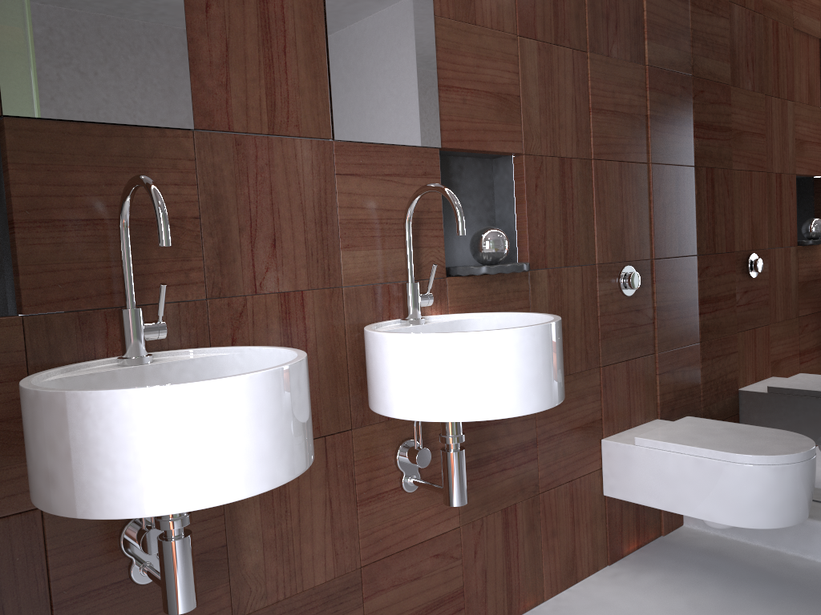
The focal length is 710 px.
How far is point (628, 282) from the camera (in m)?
2.247
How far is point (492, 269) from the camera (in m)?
1.851
